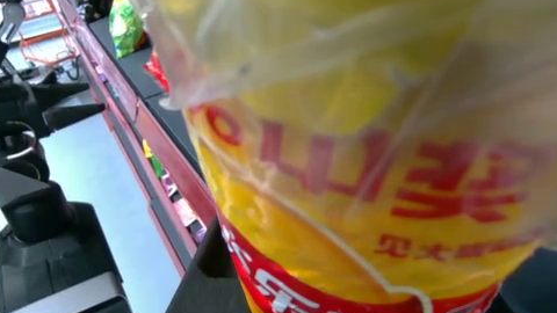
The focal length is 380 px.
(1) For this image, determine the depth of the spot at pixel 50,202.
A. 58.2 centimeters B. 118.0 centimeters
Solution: A
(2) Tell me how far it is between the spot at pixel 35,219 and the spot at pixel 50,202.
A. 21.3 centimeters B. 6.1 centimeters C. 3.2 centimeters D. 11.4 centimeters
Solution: C
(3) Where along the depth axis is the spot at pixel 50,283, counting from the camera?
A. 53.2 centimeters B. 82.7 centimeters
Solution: A
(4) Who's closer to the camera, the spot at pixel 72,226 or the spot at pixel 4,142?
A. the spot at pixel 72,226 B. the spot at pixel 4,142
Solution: B
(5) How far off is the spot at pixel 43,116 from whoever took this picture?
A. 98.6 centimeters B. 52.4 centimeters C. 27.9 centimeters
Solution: B
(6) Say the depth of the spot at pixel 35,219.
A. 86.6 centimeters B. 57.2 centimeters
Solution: B
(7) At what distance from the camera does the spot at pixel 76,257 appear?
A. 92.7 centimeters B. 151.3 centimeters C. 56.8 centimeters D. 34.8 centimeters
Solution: C
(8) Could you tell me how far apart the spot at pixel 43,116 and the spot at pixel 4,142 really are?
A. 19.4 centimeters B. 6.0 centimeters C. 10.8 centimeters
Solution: B
